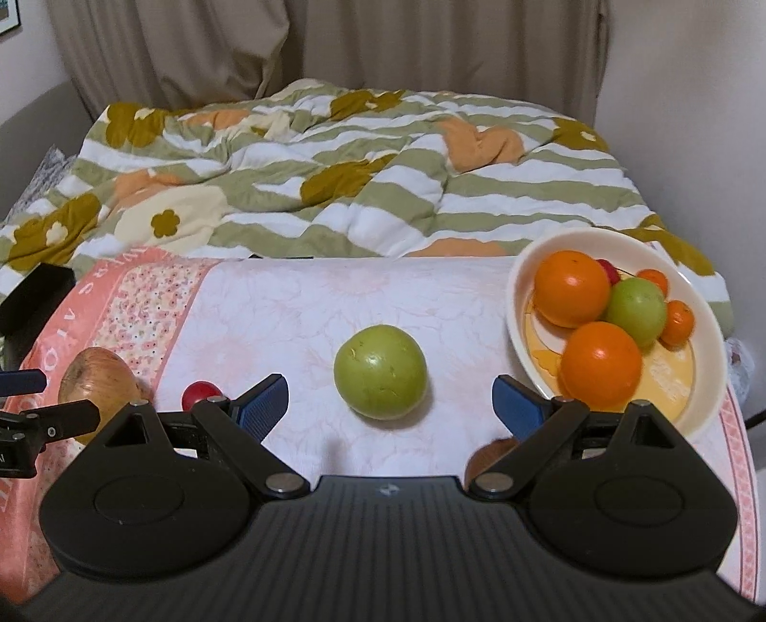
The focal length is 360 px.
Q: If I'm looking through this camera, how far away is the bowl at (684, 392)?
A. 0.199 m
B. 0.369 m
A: A
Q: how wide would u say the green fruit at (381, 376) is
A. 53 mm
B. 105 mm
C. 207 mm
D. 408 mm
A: A
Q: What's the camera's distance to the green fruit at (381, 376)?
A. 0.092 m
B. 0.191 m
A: B
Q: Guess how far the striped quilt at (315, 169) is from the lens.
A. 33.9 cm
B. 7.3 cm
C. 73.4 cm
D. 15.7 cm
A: C
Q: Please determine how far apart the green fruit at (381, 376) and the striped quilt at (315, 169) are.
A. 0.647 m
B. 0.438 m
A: A
